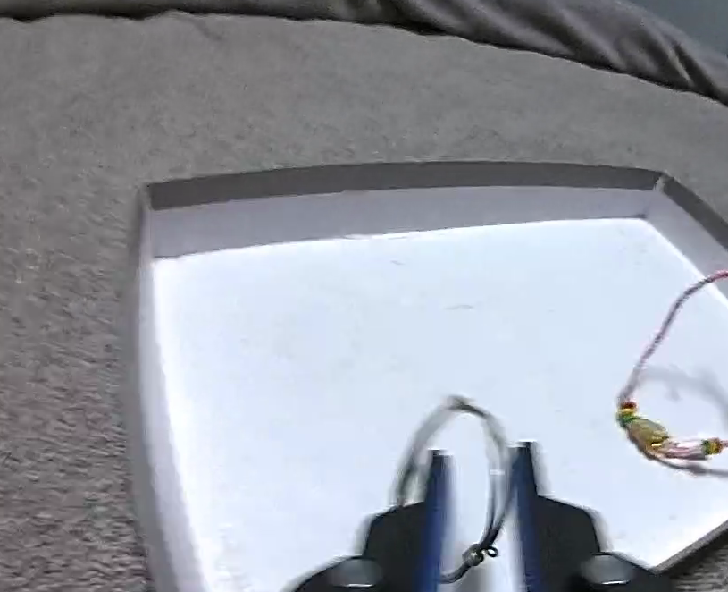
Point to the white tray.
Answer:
(234, 313)

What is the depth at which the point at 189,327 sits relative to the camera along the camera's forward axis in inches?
7.94

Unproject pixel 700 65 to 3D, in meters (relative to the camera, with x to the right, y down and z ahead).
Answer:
(0.490, -0.366, 0.673)

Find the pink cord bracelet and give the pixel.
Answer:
[707,367]

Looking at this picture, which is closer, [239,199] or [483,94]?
[239,199]

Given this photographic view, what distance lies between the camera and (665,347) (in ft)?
0.74

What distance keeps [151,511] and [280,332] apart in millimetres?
99

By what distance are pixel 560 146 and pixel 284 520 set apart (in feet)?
1.16

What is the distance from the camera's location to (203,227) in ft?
0.75

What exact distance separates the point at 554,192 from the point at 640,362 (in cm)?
11.1

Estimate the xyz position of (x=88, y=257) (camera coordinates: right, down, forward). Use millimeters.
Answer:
(-125, -18, 226)

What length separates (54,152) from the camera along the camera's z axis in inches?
11.36

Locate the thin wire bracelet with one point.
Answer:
(457, 429)

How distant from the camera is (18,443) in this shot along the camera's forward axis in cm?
15.3

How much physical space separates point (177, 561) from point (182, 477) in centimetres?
3.9

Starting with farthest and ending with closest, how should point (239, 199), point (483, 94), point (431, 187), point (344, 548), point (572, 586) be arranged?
point (483, 94), point (431, 187), point (239, 199), point (344, 548), point (572, 586)

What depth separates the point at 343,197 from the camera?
0.24 metres

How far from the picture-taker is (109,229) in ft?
0.80

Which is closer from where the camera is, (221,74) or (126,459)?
(126,459)

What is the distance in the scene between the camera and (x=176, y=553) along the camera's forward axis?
119 mm
